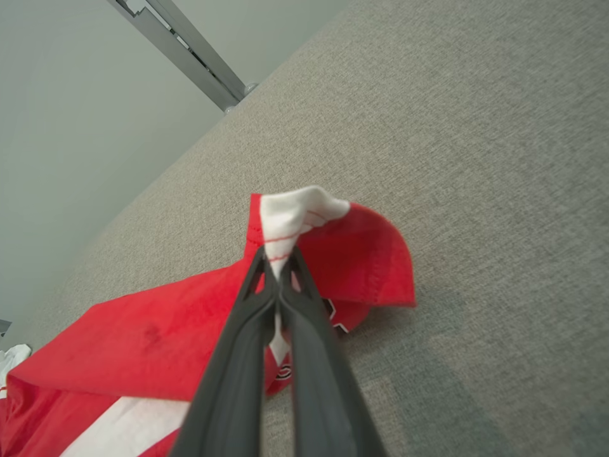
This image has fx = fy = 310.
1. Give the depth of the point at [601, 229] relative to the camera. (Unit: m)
0.125
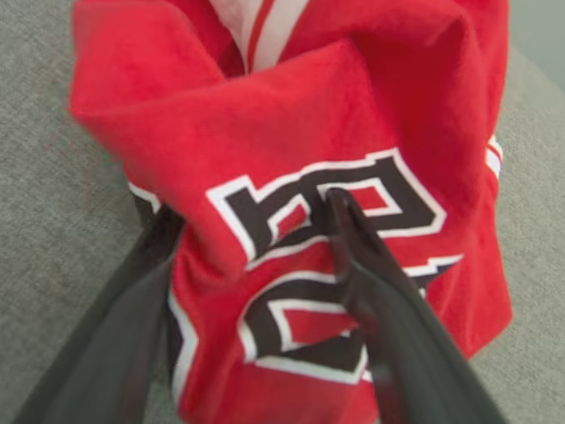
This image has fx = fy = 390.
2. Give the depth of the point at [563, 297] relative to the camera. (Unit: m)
0.221
